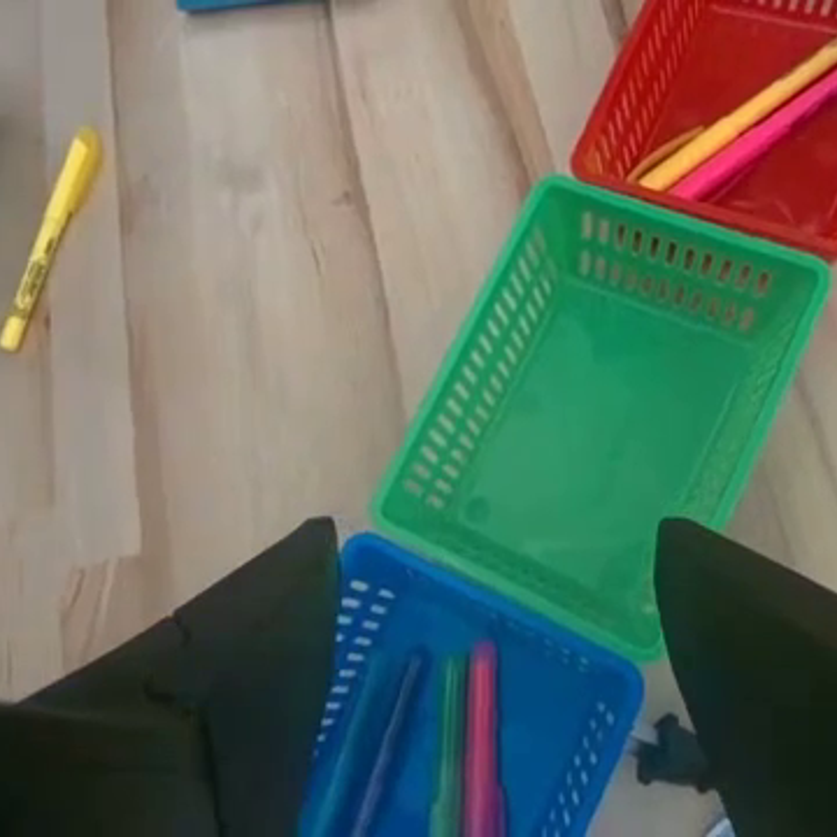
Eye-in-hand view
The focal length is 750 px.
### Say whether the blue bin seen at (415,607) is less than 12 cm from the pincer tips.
no

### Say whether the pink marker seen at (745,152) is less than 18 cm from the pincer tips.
no

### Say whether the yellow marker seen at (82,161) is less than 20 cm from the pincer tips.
no

